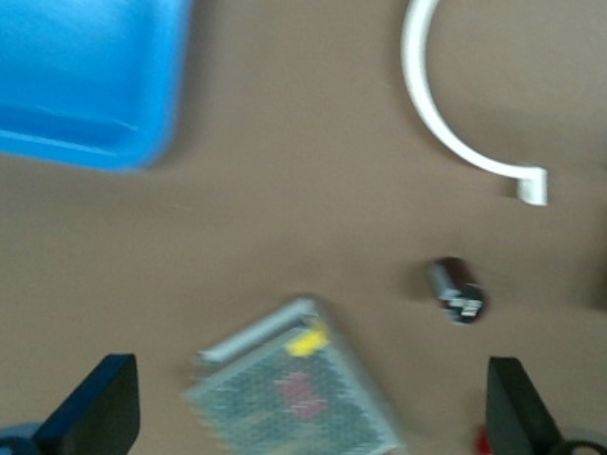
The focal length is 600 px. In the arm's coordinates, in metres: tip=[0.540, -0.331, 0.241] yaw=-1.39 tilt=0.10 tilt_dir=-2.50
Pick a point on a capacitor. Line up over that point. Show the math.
Capacitor: pixel (459, 293)
Going straight down, the gripper lands at: (318, 195)
Offset right in the image: about 0.087 m
Offset up in the image: about -0.057 m
Image right, in the arm's axes = (cos(yaw), sin(yaw)) = (cos(-1.39), sin(-1.39)) = (0.180, -0.984)
Image up, in the arm's axes = (-sin(yaw), cos(yaw)) = (0.984, 0.180)
Move = offset right * image right + offset up * image up = 0.087 * (0.180, -0.984) + (-0.057) * (0.984, 0.180) = (-0.040, -0.096) m
Target = tip + move = (0.540, -0.331) + (-0.040, -0.096) = (0.500, -0.427) m
Distance to move = sqrt((-0.040)^2 + (-0.096)^2) = 0.104 m
Already lined up (within 0.02 m)? 0.104 >= 0.02, so no
